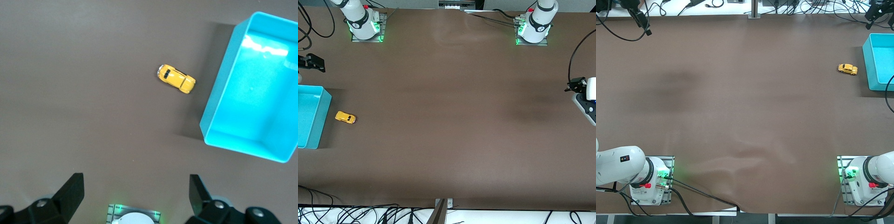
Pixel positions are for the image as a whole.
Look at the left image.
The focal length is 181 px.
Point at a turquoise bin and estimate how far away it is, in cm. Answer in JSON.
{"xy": [215, 96], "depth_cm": 46.7}
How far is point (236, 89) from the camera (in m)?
0.529
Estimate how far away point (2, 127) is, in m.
0.571
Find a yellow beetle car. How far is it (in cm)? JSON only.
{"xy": [176, 78], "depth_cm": 49.4}
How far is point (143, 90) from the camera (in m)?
0.532
